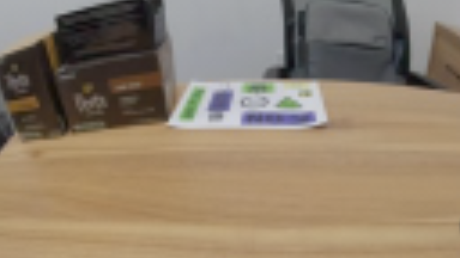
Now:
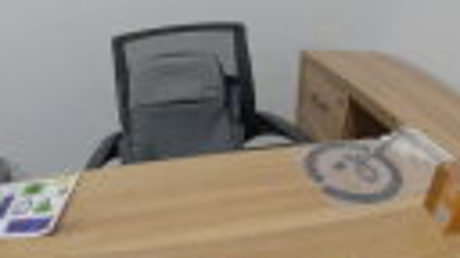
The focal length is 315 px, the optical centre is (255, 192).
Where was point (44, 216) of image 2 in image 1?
[299, 112]
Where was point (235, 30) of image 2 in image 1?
out of view
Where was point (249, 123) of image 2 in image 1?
[408, 78]
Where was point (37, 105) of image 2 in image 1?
hidden
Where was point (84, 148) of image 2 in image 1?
hidden
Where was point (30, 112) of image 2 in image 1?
hidden
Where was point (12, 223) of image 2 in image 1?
[249, 116]
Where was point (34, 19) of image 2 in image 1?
out of view
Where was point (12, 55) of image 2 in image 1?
out of view
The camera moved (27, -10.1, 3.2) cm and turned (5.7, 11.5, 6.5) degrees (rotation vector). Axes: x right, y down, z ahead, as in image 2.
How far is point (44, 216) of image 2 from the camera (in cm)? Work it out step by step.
In image 1: (299, 112)
Lens distortion: too large to triangulate
Estimated depth ≈ 37.9 cm
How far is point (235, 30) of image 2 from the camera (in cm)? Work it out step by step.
In image 1: out of view, so can't triangulate
Estimated depth ≈ 91.9 cm
